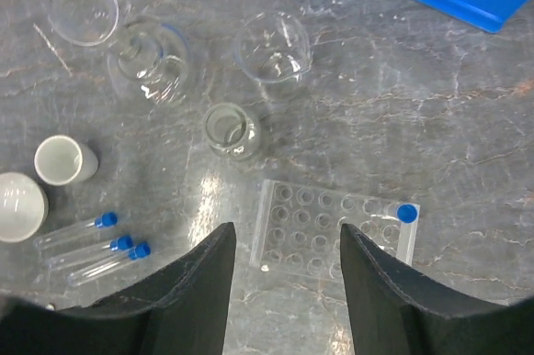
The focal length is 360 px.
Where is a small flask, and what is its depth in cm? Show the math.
Position in the image: (231, 129)
Edges: (204, 131), (261, 131)
Size in the image = 261 − 204 = 57 px
True size ≈ 4.5 cm
Depth = focal length × true size / size in the image = 360 × 4.5 / 57 = 28.4 cm
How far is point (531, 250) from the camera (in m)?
0.318
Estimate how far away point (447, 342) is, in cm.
5.1
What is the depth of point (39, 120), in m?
0.360
